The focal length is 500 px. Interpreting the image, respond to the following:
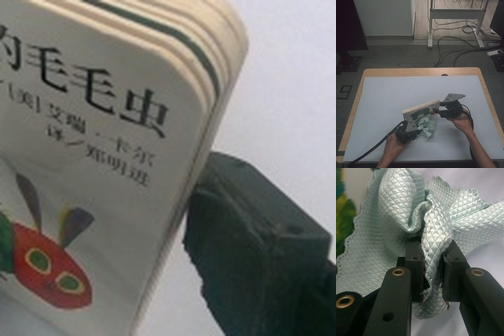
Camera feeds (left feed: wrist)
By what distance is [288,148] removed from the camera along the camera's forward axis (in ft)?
0.756

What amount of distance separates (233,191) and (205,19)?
0.102ft

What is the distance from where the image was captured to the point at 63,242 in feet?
0.364

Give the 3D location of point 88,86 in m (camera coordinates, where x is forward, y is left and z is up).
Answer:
(0.071, 0.011, 0.012)

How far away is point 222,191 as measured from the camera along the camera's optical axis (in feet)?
0.289

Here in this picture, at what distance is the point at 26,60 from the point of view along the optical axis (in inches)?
2.88

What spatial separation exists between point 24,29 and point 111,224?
4.1 centimetres

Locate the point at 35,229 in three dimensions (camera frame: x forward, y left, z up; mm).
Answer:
(115, 31, -14)

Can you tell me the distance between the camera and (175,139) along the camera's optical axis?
0.238 feet

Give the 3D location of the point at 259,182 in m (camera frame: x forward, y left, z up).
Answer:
(0.092, -0.015, -0.003)

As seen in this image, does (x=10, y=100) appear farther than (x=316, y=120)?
No

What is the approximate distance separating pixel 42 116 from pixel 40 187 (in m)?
0.020

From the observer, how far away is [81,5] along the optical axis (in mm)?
65

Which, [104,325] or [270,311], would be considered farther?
[104,325]

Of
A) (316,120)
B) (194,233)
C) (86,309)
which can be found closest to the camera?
(194,233)

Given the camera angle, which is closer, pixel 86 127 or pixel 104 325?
pixel 86 127

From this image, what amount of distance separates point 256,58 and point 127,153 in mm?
199

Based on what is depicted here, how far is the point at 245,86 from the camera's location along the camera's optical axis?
0.250 metres

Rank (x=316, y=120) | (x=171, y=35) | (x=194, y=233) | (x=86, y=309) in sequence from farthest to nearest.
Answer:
(x=316, y=120), (x=86, y=309), (x=194, y=233), (x=171, y=35)

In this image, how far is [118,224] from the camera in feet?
0.305

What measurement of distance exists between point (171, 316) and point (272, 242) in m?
0.108

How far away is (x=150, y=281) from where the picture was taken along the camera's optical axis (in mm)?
104
